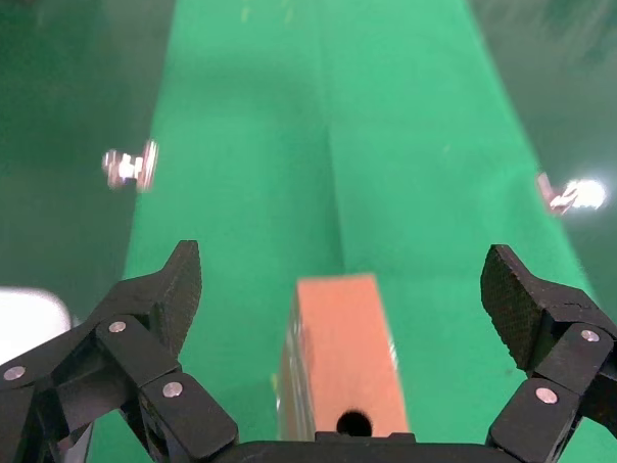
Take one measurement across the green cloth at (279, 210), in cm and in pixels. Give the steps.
Physical size ≈ 55.3 cm
Opposite edges: (137, 210), (545, 211)
Apparent size = √((545 − 137)² + (211 − 210)²) = 408 px
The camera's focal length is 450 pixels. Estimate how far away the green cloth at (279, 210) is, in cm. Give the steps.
Distance from the camera = focal length × physical size / apparent size = 450 × 55.3 / 408 = 61.0 cm
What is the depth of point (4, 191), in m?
0.591
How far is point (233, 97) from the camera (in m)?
0.689
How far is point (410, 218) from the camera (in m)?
0.599
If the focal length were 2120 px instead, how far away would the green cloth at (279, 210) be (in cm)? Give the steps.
Distance from the camera = focal length × physical size / apparent size = 2120 × 55.3 / 408 = 287.3 cm
